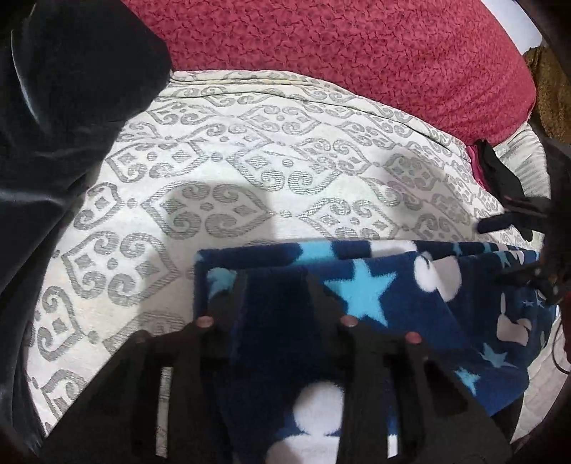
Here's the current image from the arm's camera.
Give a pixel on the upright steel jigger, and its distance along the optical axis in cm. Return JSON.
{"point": null, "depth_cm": null}
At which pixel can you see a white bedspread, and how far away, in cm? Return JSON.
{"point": [221, 171], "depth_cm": 19.5}
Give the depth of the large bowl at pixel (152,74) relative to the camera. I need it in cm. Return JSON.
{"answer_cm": null}
